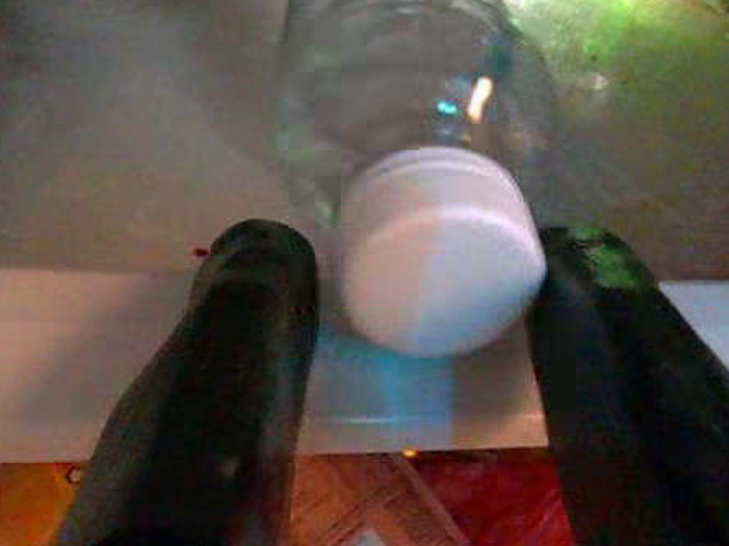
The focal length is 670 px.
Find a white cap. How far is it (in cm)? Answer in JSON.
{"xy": [437, 235], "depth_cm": 8.5}
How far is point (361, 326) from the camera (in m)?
0.095
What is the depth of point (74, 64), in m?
0.191
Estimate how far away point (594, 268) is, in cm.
8.3
